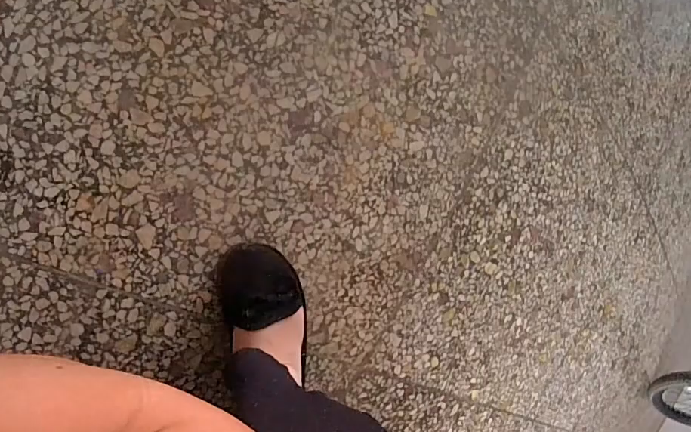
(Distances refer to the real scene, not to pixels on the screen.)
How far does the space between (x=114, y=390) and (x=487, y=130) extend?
617 millimetres

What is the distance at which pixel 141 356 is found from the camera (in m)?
0.465

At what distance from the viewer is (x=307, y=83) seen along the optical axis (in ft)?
1.619

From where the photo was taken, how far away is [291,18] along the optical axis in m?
0.466

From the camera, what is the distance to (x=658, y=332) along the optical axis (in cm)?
134.8

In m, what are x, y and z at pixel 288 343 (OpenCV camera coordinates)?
(-0.061, 0.139, 0.492)

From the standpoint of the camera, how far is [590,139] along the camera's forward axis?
31.15 inches

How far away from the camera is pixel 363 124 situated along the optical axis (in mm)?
542

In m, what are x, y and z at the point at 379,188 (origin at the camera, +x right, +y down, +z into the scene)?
(0.041, -0.034, 0.571)

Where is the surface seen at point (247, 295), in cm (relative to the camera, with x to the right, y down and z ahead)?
(-10.1, 8.2, 46.8)

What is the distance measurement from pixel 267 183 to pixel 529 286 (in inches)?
21.17

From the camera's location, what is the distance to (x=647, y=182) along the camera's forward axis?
97.4cm

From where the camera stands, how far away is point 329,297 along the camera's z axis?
57.9cm

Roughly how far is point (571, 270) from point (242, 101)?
723mm

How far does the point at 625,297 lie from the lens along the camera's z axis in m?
1.073
